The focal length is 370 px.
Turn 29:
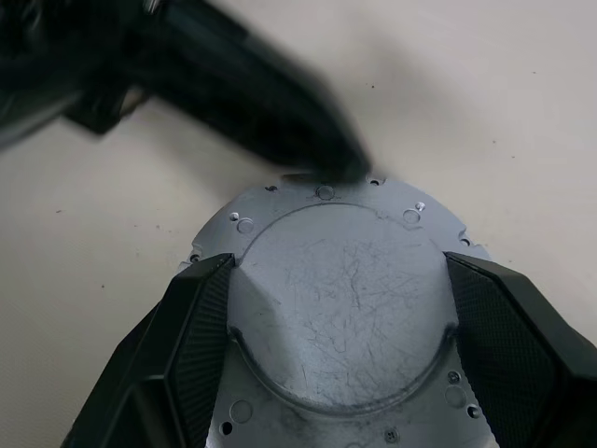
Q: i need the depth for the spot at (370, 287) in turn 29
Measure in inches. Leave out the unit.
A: 3.7
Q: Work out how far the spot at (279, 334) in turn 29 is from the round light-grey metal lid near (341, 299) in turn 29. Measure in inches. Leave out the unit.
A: 0.7
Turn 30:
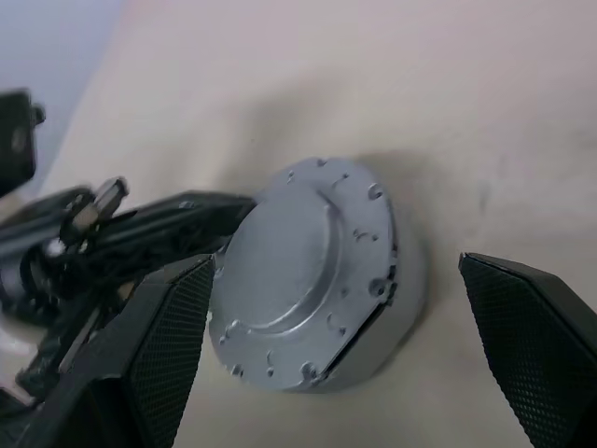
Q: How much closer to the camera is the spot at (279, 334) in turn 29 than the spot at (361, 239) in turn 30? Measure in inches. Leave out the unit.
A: 1.3
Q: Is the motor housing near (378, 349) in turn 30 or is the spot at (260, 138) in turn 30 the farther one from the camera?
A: spot at (260, 138) in turn 30
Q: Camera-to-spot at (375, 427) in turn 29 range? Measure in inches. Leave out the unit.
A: 3.1
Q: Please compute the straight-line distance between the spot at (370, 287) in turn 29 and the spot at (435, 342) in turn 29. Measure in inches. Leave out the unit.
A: 0.8
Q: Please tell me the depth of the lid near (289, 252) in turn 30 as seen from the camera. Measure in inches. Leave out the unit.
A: 5.2
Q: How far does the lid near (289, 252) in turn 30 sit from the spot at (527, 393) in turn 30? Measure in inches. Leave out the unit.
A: 3.2
